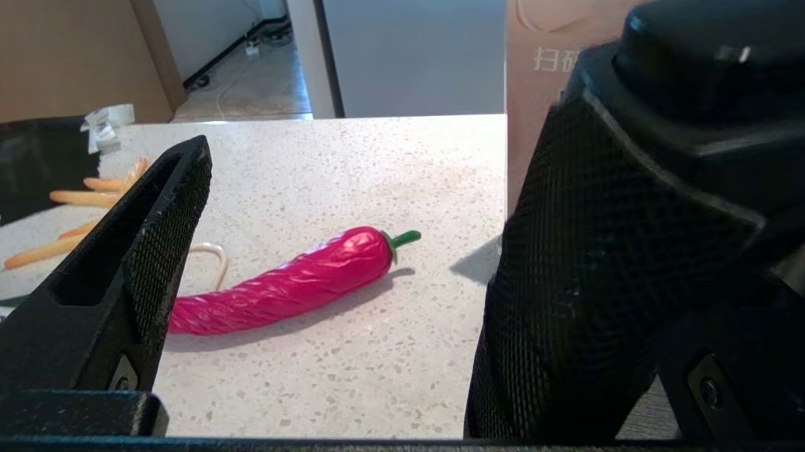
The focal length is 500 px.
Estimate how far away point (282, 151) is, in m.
0.451
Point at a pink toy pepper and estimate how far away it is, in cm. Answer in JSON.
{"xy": [291, 290], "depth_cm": 26.6}
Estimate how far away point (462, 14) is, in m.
1.542
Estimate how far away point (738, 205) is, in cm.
4.8
